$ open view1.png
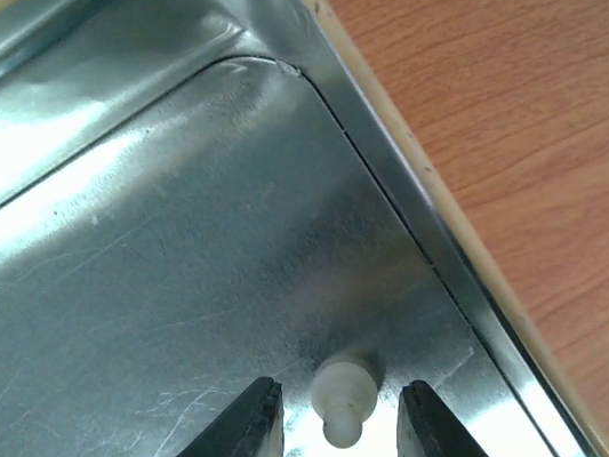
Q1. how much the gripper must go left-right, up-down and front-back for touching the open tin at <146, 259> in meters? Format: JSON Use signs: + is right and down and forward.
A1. {"right_m": -0.049, "down_m": -0.019, "forward_m": 0.025}

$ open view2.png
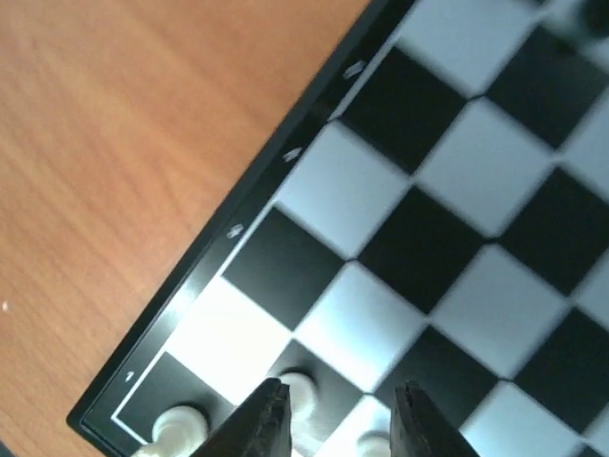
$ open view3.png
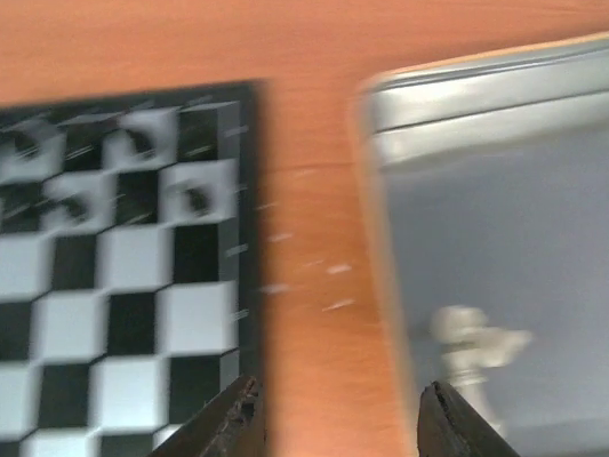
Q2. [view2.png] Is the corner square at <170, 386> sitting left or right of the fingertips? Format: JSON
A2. {"answer": "left"}

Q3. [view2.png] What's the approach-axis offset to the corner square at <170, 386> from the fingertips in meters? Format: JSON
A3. {"answer_m": 0.042}

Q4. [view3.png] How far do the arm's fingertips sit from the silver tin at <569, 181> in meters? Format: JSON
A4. {"answer_m": 0.183}

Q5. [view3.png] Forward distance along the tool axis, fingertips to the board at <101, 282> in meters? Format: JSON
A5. {"answer_m": 0.114}

